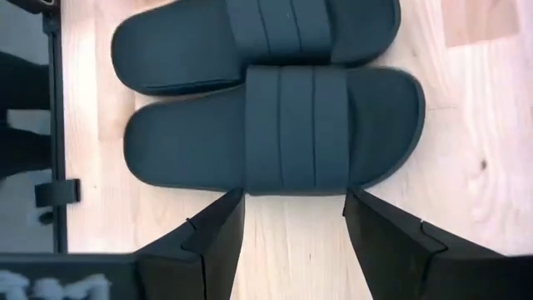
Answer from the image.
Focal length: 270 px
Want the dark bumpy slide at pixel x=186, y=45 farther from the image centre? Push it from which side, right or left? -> Right.
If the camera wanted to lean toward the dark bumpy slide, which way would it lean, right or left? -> Left.
